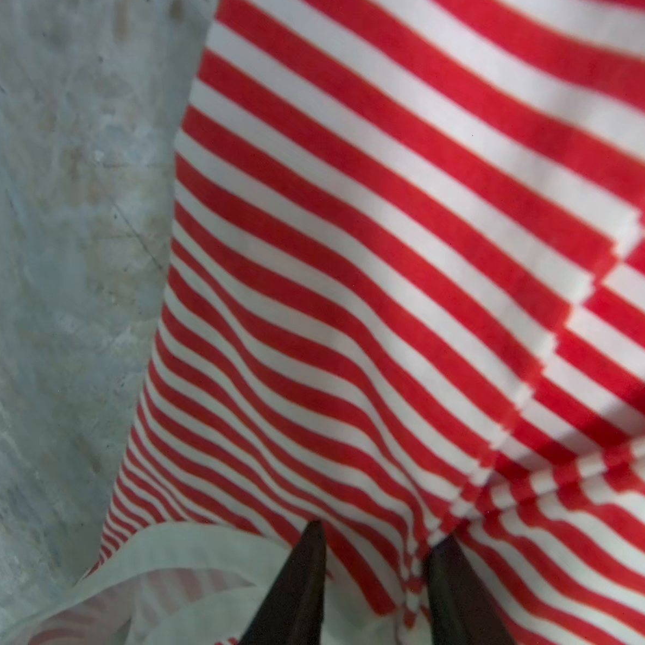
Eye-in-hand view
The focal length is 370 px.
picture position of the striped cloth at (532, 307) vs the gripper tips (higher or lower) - higher
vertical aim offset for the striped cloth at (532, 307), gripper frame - 6.3 cm up
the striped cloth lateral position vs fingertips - 2.8 cm to the right
